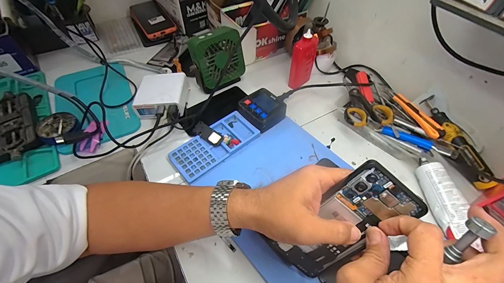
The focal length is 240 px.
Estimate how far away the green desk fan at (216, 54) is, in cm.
47.9
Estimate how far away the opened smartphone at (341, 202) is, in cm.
26.1
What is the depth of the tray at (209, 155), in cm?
41.4
